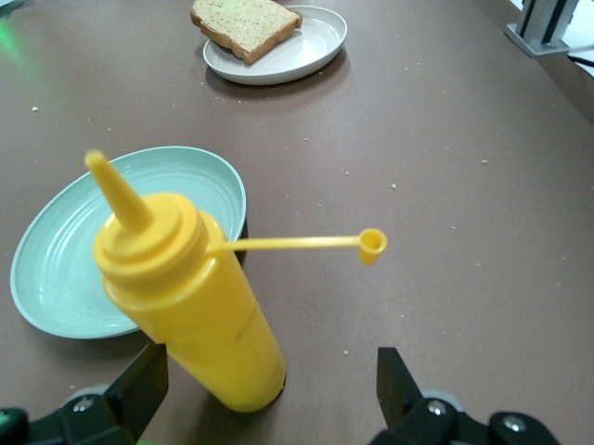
For the log: distance between the surface at (x=403, y=50) and the surface at (x=250, y=102)?
=> Just about 21.3 cm.
I want the depth gap: how far behind the surface at (x=231, y=307) is the surface at (x=250, y=102)?
=> It's 30.6 cm deeper.
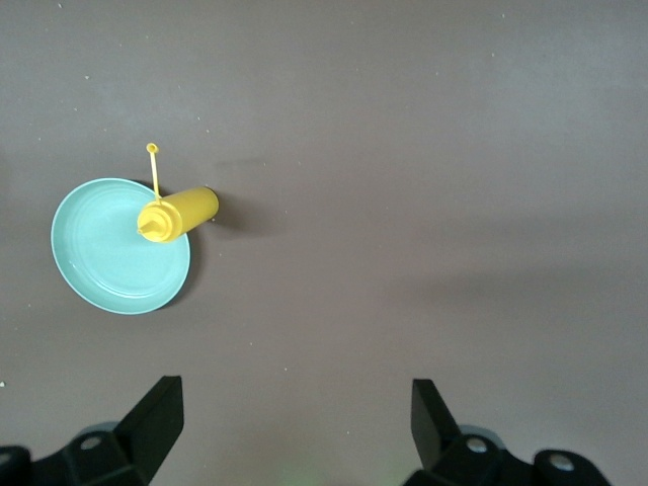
For the log: distance between the surface at (x=96, y=165) and the surface at (x=527, y=46)?
=> Just about 59.3 cm.
